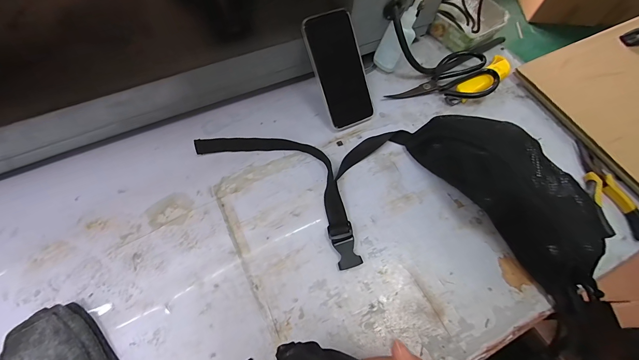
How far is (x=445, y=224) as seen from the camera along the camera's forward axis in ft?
1.348

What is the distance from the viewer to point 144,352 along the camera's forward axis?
0.329 metres

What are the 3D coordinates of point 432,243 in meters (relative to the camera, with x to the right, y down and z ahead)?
(0.150, 0.084, 0.396)

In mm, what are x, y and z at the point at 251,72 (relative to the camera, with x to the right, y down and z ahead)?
(-104, -165, 456)

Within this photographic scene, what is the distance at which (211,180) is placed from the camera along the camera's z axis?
0.426m

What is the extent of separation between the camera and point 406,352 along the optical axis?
0.722 ft

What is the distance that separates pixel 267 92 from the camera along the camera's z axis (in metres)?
0.497

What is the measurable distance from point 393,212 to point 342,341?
0.575ft

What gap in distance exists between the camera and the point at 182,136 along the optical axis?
456 mm

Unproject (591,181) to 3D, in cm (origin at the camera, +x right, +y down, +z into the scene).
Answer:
(40.7, 0.3, 44.5)

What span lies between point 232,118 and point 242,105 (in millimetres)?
29

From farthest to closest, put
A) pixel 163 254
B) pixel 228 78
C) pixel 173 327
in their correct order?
pixel 228 78 → pixel 163 254 → pixel 173 327

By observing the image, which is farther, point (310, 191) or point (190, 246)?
point (310, 191)

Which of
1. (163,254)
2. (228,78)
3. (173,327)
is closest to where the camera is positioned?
(173,327)

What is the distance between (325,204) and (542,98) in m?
0.432

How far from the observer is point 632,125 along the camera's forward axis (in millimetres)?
637

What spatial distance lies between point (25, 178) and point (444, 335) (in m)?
0.592

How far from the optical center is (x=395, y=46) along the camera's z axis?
501mm

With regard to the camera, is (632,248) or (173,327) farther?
(632,248)

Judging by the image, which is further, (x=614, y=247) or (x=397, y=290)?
(x=614, y=247)

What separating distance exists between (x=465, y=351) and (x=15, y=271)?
21.23 inches

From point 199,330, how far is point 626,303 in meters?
1.078

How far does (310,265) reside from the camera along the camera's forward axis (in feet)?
1.238
